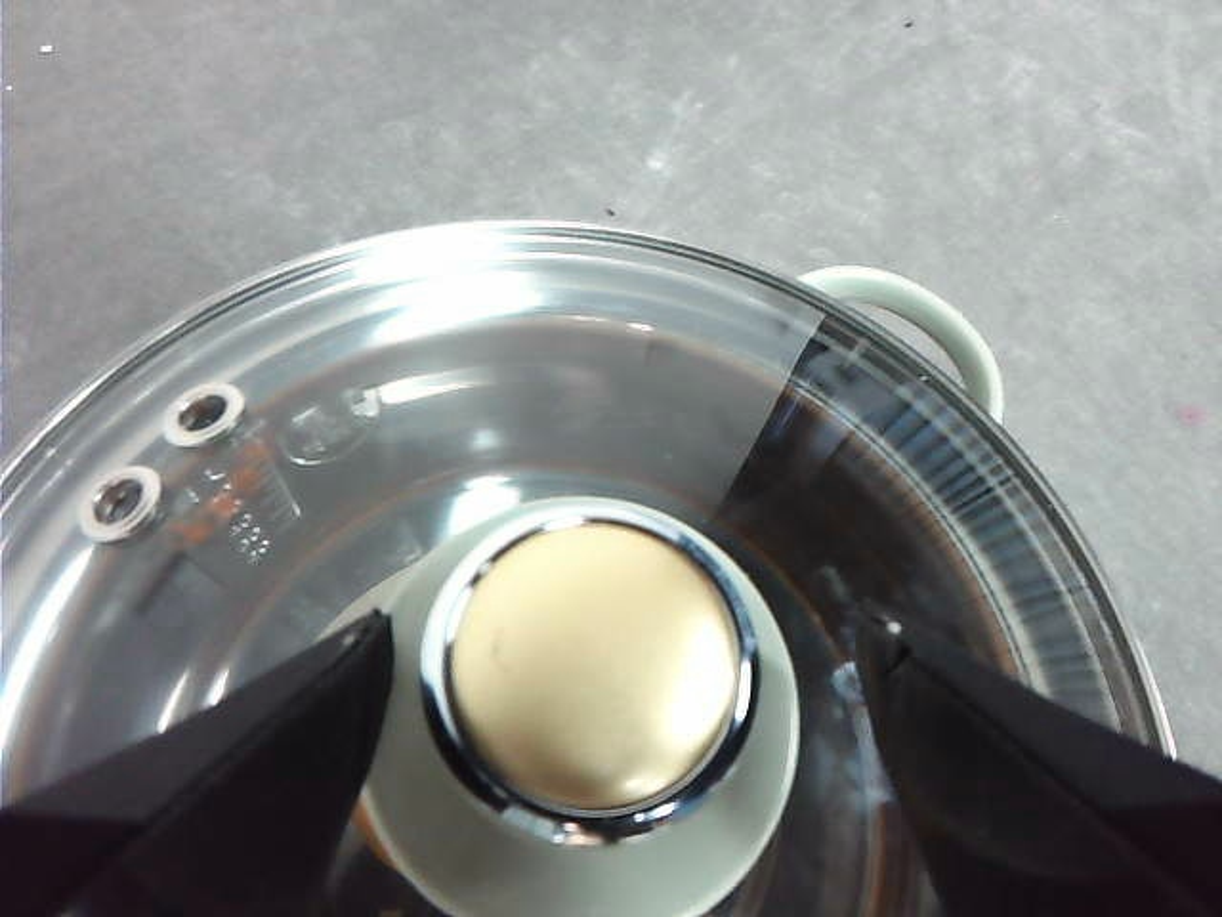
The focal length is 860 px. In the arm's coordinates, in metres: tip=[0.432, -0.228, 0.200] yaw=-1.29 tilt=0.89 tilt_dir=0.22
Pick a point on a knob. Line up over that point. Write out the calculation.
Knob: pixel (594, 660)
Where the gripper would land: (624, 635)
Error right in the picture ≈ -0.004 m
Error up in the picture ≈ -0.008 m
Picture right, in the arm's axes = (cos(yaw), sin(yaw)) = (cos(-1.29), sin(-1.29)) = (0.277, -0.961)
Picture up, in the arm's axes = (-sin(yaw), cos(yaw)) = (0.961, 0.277)
Move = error right × picture right + error up × picture up = -0.004 × (0.277, -0.961) + (-0.008) × (0.961, 0.277) = (-0.009, 0.002) m
Target = tip + move = (0.432, -0.228) + (-0.009, 0.002) = (0.423, -0.226) m
Distance to move = √((-0.009)² + 0.002²) = 0.009 m
Lined up before the move (within 0.02 m)? 0.009 < 0.02, so yes
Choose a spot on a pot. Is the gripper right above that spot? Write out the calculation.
Pot: pixel (915, 318)
Where the gripper would land: (624, 635)
Error right in the picture ≈ 0.087 m
Error up in the picture ≈ 0.113 m
Picture right, in the arm's axes = (cos(yaw), sin(yaw)) = (cos(-1.29), sin(-1.29)) = (0.277, -0.961)
Picture up, in the arm's axes = (-sin(yaw), cos(yaw)) = (0.961, 0.277)
Move = error right × picture right + error up × picture up = 0.087 × (0.277, -0.961) + 0.113 × (0.961, 0.277) = (0.133, -0.052) m
Target = tip + move = (0.432, -0.228) + (0.133, -0.052) = (0.565, -0.280) m
Distance to move = √(0.133² + (-0.052)²) = 0.143 m
Lined up (within 0.02 m)? 0.143 ≥ 0.02, so no
